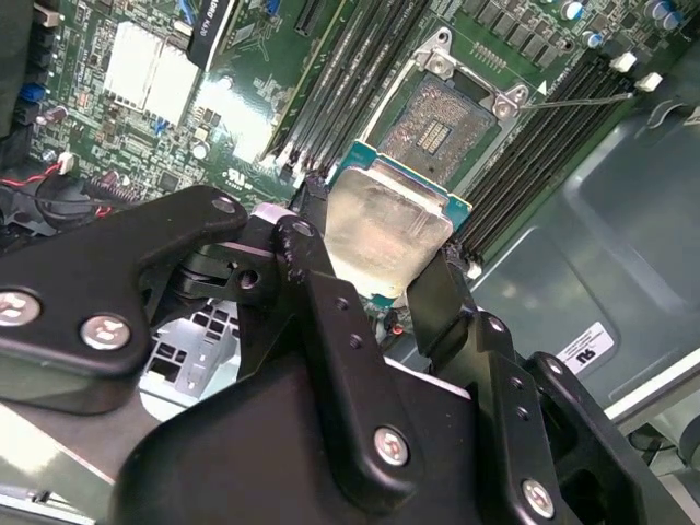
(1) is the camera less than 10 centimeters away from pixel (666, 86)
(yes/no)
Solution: no
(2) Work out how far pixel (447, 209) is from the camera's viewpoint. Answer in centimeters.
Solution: 14.2 centimeters
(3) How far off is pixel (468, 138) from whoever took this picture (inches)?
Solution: 10.3 inches
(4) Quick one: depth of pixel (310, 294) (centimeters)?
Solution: 8.5 centimeters
